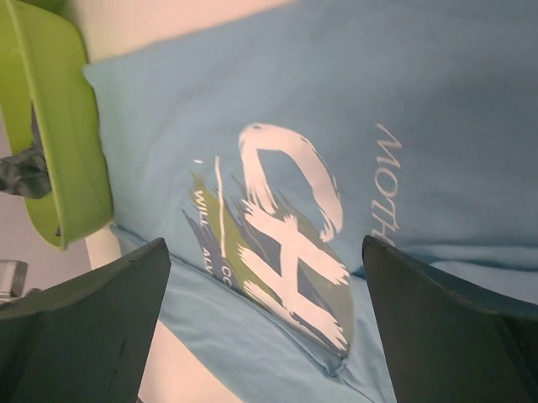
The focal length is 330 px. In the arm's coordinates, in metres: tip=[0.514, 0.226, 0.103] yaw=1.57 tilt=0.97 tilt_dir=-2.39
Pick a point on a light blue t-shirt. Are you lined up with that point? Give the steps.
Light blue t-shirt: pixel (294, 130)
Where the gripper would land if it went straight down: (357, 211)
Error right in the picture ≈ -0.054 m
Error up in the picture ≈ 0.049 m
Picture right, in the arm's axes = (cos(yaw), sin(yaw)) = (cos(1.57), sin(1.57)) = (0.001, 1.000)
Picture up, in the arm's axes = (-sin(yaw), cos(yaw)) = (-1.000, 0.001)
Move = error right × picture right + error up × picture up = -0.054 × (0.001, 1.000) + 0.049 × (-1.000, 0.001) = (-0.049, -0.054) m
Goal = tip + move = (0.514, 0.226) + (-0.049, -0.054) = (0.465, 0.172) m
Distance to move = √((-0.049)² + (-0.054)²) = 0.073 m
Lined up (within 0.02 m)? 0.073 ≥ 0.02, so no
